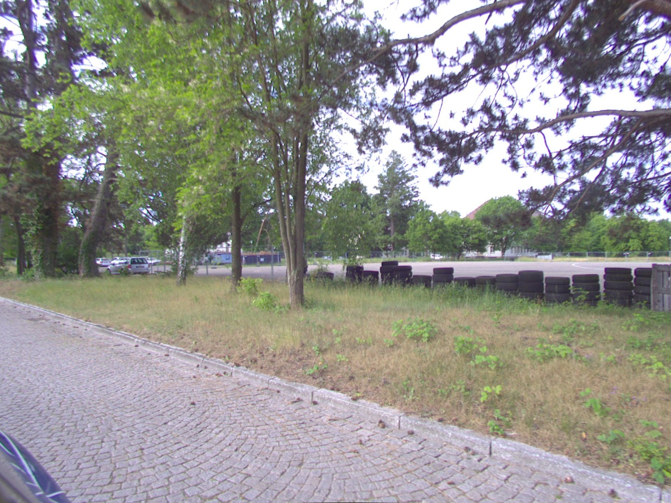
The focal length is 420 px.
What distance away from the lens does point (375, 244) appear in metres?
14.1

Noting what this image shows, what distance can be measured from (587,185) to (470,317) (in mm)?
4401

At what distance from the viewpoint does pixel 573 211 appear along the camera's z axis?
8.50 m

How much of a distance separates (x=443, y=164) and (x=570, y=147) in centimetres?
256

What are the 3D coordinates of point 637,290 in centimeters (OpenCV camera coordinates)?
(707, 88, 952)

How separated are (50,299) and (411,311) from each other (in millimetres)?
11858

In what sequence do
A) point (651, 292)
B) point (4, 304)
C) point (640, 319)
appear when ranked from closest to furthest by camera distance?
point (640, 319) → point (651, 292) → point (4, 304)

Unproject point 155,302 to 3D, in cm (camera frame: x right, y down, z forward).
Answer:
(-498, 137, 1186)

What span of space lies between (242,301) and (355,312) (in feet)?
13.4

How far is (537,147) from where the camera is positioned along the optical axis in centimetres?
892

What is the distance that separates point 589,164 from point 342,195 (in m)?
5.91

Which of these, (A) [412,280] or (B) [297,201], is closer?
(B) [297,201]

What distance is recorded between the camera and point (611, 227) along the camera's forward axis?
8.13 meters

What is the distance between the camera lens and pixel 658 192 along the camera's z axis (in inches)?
356

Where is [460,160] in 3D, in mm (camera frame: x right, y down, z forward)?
(2902, -2059, 9586)

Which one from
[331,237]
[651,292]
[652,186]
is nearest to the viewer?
[652,186]

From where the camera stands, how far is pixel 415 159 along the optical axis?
10425mm

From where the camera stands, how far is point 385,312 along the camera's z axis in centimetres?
882

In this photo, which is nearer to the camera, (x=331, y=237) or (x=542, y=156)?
(x=542, y=156)

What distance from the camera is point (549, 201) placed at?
28.2ft

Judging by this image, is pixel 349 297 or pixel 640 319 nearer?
pixel 640 319

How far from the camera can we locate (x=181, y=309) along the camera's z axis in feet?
32.9

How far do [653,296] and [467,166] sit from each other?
5105 millimetres
